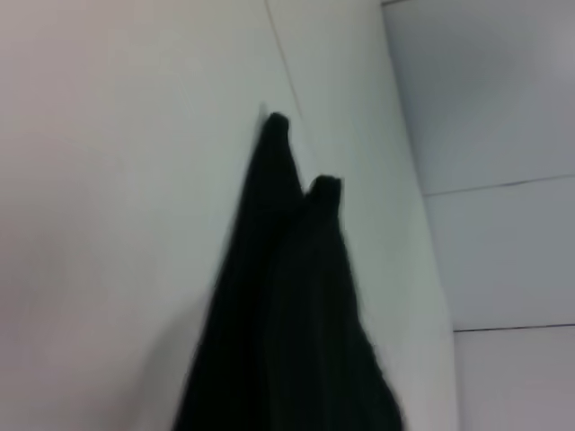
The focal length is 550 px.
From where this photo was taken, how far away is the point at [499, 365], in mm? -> around 1167 millimeters
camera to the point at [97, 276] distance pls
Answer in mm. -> around 166 millimeters
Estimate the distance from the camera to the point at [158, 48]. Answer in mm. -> around 219 millimeters
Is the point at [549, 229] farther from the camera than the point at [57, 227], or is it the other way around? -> the point at [549, 229]
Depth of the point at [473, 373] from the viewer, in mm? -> around 1171 millimeters
